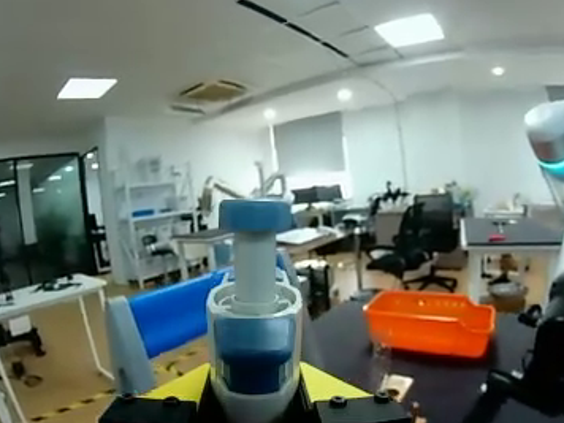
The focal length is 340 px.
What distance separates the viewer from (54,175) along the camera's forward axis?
4.861 m

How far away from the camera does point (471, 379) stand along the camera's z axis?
49.8cm

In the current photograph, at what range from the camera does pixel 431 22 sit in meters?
2.555

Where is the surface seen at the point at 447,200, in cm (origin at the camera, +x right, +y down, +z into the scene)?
(171.3, -14.1, 319.0)

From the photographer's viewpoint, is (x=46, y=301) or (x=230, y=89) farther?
(x=230, y=89)

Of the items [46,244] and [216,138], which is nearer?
[46,244]

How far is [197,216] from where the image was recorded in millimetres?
5270

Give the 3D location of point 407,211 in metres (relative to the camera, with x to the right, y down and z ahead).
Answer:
(1.022, -0.013, 2.603)

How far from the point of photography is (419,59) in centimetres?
349.5

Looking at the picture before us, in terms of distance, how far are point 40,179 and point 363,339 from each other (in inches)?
230.09

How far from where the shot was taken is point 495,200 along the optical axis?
4.453 meters

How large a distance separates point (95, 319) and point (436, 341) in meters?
3.515

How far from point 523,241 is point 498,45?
2.664 meters

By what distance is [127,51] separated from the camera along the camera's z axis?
2709 millimetres

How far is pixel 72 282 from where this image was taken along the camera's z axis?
1645mm

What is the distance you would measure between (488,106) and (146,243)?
217.48 inches

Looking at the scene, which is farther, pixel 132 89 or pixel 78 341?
pixel 132 89

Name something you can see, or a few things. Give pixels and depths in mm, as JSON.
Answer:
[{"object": "pipette", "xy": [252, 400], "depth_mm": 86}]
